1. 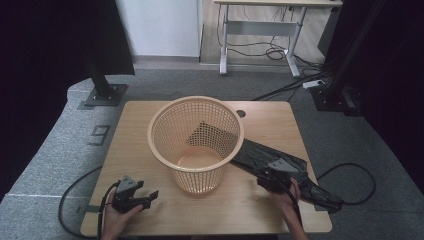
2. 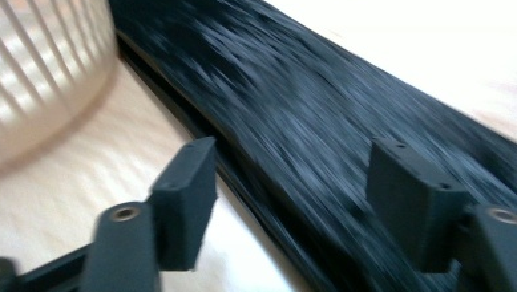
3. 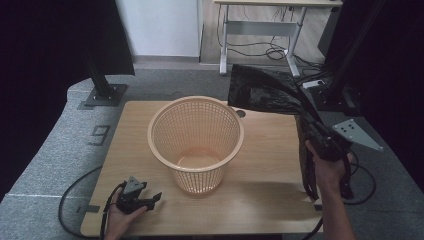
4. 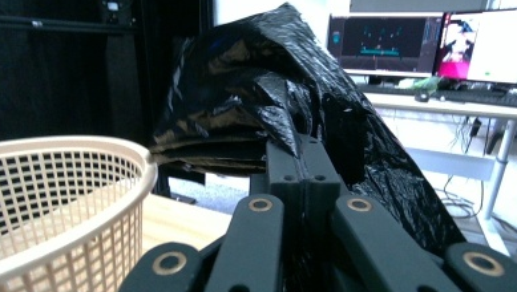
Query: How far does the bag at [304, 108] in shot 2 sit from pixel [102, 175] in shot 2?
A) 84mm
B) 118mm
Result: B) 118mm
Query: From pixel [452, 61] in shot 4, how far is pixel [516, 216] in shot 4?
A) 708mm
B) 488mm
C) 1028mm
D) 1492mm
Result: C) 1028mm
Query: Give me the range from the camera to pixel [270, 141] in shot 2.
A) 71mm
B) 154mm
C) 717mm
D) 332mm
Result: B) 154mm
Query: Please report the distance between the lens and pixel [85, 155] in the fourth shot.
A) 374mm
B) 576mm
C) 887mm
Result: A) 374mm
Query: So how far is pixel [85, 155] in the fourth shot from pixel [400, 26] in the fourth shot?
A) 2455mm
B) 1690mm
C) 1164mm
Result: B) 1690mm
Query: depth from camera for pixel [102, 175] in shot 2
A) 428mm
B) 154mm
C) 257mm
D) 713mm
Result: B) 154mm
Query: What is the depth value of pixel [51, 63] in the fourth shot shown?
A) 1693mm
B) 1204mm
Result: B) 1204mm
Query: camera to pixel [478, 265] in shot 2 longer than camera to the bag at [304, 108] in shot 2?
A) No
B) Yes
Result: A) No
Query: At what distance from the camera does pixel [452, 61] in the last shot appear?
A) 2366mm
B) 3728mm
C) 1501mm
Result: C) 1501mm
